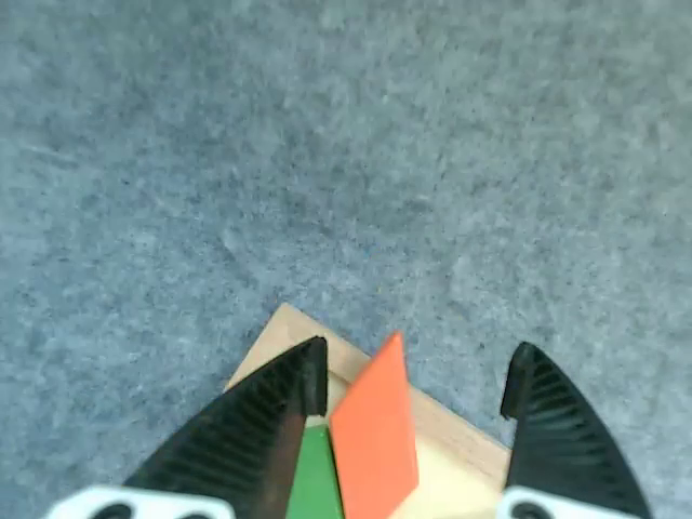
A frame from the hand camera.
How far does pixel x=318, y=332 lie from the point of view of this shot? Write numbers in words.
sixteen centimetres
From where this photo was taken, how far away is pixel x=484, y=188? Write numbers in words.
seventeen centimetres
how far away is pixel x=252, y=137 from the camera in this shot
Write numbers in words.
seventeen centimetres
